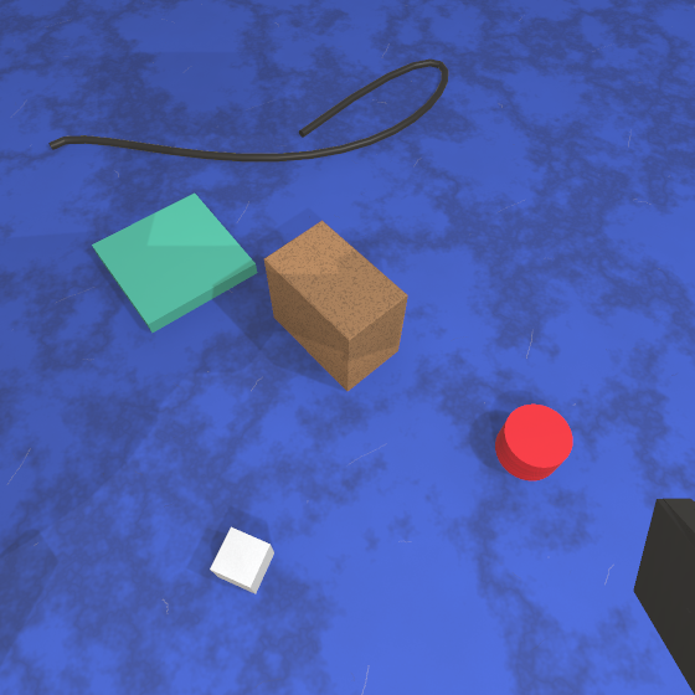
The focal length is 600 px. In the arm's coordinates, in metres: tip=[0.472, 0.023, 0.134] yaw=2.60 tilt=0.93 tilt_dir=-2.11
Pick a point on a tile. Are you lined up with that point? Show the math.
Tile: at (174, 261)
Where the gripper would land, going straight down: (317, 650)
Gap right in the picture ≈ -0.094 m
Gap up in the picture ≈ 0.222 m
Picture right, in the arm's axes = (cos(yaw), sin(yaw)) = (cos(2.60), sin(2.60)) = (-0.857, 0.516)
Picture up, in the arm's axes = (-sin(yaw), cos(yaw)) = (-0.516, -0.857)
Move = gap right · picture right + gap up · picture up = -0.094 · (-0.857, 0.516) + 0.222 · (-0.516, -0.857) = (-0.034, -0.239) m
Goal = tip + move = (0.472, 0.023) + (-0.034, -0.239) = (0.438, -0.216) m
Length of the move = √((-0.034)² + (-0.239)²) = 0.241 m
Lined up (within 0.02 m)? 0.241 ≥ 0.02, so no
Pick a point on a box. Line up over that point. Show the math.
Box: at (335, 303)
Where the gripper would land, going straight down: (317, 650)
Gap right in the picture ≈ 0.009 m
Gap up in the picture ≈ 0.156 m
Picture right, in the arm's axes = (cos(yaw), sin(yaw)) = (cos(2.60), sin(2.60)) = (-0.857, 0.516)
Picture up, in the arm's axes = (-sin(yaw), cos(yaw)) = (-0.516, -0.857)
Move = gap right · picture right + gap up · picture up = 0.009 · (-0.857, 0.516) + 0.156 · (-0.516, -0.857) = (-0.088, -0.129) m
Goal = tip + move = (0.472, 0.023) + (-0.088, -0.129) = (0.384, -0.106) m
Length of the move = √((-0.088)² + (-0.129)²) = 0.156 m
Lined up before the move (within 0.02 m)? 0.156 ≥ 0.02, so no
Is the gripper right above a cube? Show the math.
Cube: at (242, 560)
Where the gripper would land, going straight down: (317, 650)
Gap right in the picture ≈ -0.035 m
Gap up in the picture ≈ 0.037 m
Picture right, in the arm's axes = (cos(yaw), sin(yaw)) = (cos(2.60), sin(2.60)) = (-0.857, 0.516)
Picture up, in the arm's axes = (-sin(yaw), cos(yaw)) = (-0.516, -0.857)
Move = gap right · picture right + gap up · picture up = -0.035 · (-0.857, 0.516) + 0.037 · (-0.516, -0.857) = (0.011, -0.050) m
Goal = tip + move = (0.472, 0.023) + (0.011, -0.050) = (0.483, -0.027) m
Length of the move = √(0.011² + (-0.050)²) = 0.051 m
Lined up (within 0.02 m)? 0.051 ≥ 0.02, so no
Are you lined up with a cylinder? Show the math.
Cylinder: at (534, 442)
Where the gripper would land, going straight down: (317, 650)
Gap right in the picture ≈ 0.112 m
Gap up in the picture ≈ 0.094 m
Picture right, in the arm's axes = (cos(yaw), sin(yaw)) = (cos(2.60), sin(2.60)) = (-0.857, 0.516)
Picture up, in the arm's axes = (-sin(yaw), cos(yaw)) = (-0.516, -0.857)
Move = gap right · picture right + gap up · picture up = 0.112 · (-0.857, 0.516) + 0.094 · (-0.516, -0.857) = (-0.144, -0.023) m
Goal = tip + move = (0.472, 0.023) + (-0.144, -0.023) = (0.328, 0.000) m
Length of the move = √((-0.144)² + (-0.023)²) = 0.146 m
Lined up (within 0.02 m)? 0.146 ≥ 0.02, so no
